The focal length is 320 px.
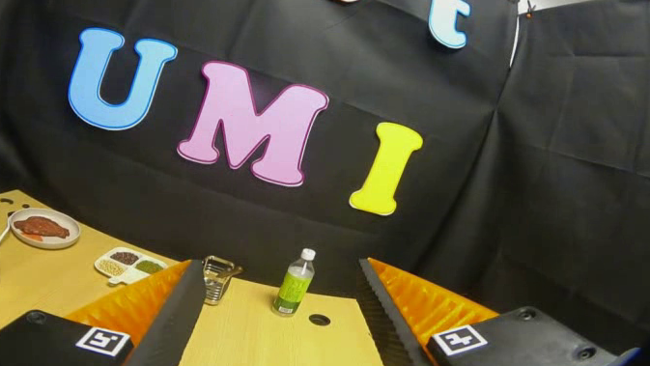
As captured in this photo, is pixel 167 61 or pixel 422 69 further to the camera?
pixel 422 69

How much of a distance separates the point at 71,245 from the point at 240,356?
52.5cm

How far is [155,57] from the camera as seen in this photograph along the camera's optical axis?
0.715 metres

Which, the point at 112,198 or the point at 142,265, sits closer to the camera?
the point at 142,265

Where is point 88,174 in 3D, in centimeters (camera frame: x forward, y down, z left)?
(73.7, -0.1, 68.0)

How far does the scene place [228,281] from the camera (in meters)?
0.703

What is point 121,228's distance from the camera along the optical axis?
2.574 ft

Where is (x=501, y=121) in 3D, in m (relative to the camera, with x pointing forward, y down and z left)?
(0.960, -0.216, -0.619)

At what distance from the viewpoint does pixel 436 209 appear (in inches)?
37.83

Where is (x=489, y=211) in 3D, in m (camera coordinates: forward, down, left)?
(0.946, 0.124, -0.540)

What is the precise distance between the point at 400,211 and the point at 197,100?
682 mm

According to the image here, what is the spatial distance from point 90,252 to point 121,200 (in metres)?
0.213

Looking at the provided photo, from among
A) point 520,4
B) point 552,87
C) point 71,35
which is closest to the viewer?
point 71,35

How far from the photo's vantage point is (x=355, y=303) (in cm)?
83.8

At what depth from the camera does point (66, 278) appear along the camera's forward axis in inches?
18.67

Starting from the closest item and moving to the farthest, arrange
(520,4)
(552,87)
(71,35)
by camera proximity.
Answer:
(71,35) → (552,87) → (520,4)

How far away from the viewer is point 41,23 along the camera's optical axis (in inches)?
23.41

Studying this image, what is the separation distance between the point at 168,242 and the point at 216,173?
11.05 inches

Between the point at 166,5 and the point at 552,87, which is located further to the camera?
the point at 552,87

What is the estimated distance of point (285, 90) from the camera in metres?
0.801

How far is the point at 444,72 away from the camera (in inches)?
34.73

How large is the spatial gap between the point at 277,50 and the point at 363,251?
70.8 cm

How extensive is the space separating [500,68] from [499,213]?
564 mm
